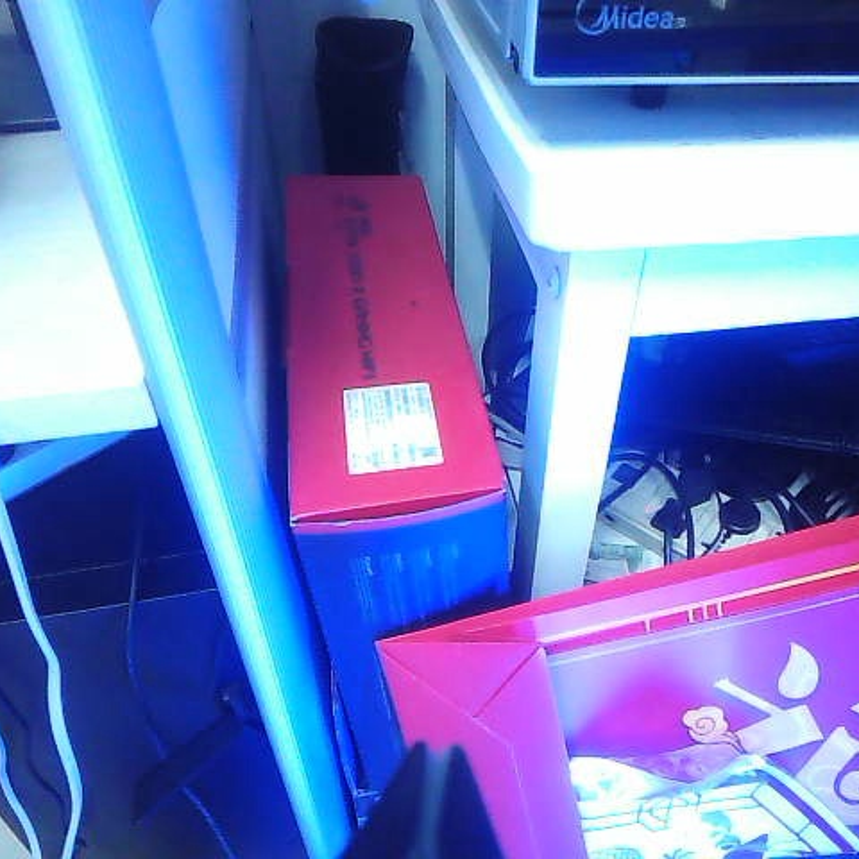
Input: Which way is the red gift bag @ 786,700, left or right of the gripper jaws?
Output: right
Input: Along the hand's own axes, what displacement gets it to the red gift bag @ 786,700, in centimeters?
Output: 16.8 centimetres to the right, 29.9 centimetres down, 28.7 centimetres forward
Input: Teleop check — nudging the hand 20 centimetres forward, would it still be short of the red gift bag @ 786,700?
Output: yes
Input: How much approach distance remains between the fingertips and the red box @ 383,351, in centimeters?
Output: 38.9 centimetres
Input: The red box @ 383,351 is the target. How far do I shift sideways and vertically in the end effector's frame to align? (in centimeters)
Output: 7.5 centimetres to the left, 11.7 centimetres down
